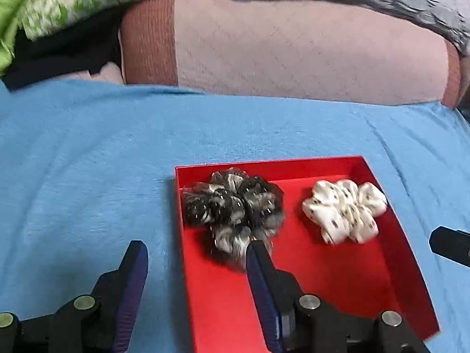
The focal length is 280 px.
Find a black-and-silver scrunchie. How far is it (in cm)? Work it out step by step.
Pixel: (232, 213)
Edges: (183, 192), (276, 234)
Size in the image = √((276 − 183)² + (234 − 192)²) = 102 px
True size ≈ 9.9 cm
Depth = focal length × true size / size in the image = 280 × 9.9 / 102 = 27.2 cm
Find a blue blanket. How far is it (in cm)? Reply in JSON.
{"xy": [17, 199], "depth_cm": 28.9}
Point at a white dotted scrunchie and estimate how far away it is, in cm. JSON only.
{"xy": [345, 211], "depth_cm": 27.0}
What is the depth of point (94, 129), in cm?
38.0
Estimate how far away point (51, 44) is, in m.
0.43
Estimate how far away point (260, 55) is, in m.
0.44
